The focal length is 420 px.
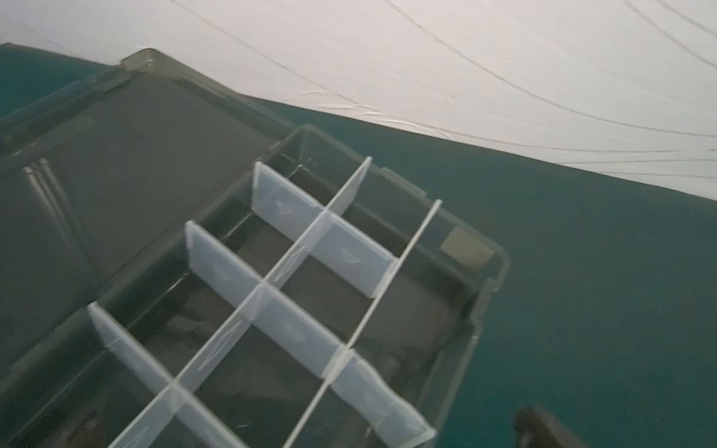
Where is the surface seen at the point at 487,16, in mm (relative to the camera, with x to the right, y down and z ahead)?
(115, -178, 391)

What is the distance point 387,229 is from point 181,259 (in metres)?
0.175

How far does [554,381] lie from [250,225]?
0.258 meters

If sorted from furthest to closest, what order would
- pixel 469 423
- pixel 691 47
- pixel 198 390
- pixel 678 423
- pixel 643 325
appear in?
pixel 691 47, pixel 643 325, pixel 678 423, pixel 469 423, pixel 198 390

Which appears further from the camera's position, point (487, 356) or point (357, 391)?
point (487, 356)

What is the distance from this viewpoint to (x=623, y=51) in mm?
423

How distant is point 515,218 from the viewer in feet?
1.416

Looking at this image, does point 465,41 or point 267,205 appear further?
point 465,41

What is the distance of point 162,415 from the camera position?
0.226 metres

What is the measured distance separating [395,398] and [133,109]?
33.2 cm

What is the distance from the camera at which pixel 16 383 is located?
0.667ft

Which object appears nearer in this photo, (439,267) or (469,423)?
(469,423)

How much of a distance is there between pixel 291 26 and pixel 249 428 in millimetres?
325

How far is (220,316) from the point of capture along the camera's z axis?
29.5cm

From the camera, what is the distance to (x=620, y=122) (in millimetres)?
488

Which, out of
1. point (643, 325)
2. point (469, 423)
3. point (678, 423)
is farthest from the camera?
point (643, 325)

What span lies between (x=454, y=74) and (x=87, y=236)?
14.29 inches

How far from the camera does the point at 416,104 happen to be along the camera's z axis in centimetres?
46.2

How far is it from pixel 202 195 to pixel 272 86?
0.512 ft

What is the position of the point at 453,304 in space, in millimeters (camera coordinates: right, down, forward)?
(73, 59, 349)

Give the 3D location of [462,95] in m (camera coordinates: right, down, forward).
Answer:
(0.107, -0.128, 0.454)

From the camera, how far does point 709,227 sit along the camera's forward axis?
507mm

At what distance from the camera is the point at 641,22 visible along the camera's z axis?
0.402 metres
